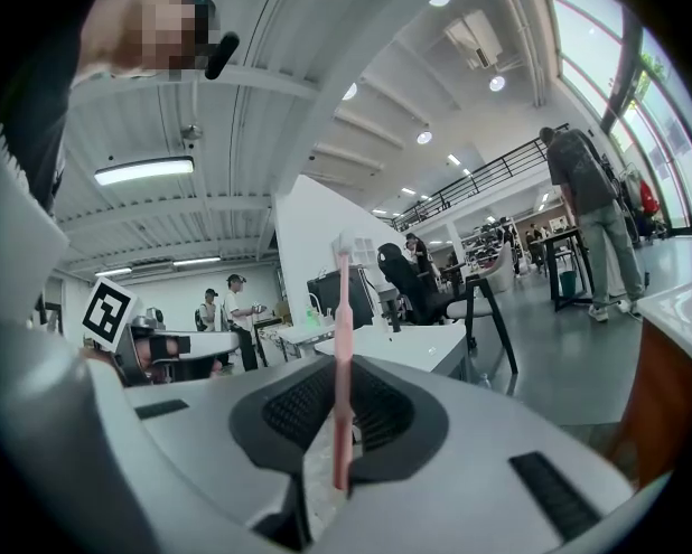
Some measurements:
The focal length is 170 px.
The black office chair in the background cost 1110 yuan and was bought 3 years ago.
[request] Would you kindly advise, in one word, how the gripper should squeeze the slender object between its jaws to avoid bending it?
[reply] Gently
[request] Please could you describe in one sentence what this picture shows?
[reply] A gripper holds a slender, toothbrush-like object upright in a bright, spacious indoor workspace with tables, chairs and several people in the background.
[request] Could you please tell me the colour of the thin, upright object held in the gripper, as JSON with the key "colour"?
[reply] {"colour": "pink"}
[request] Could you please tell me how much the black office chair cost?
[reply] The black office chair cost 1110 yuan.
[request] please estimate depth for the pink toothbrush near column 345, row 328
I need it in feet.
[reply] 0.4 ft
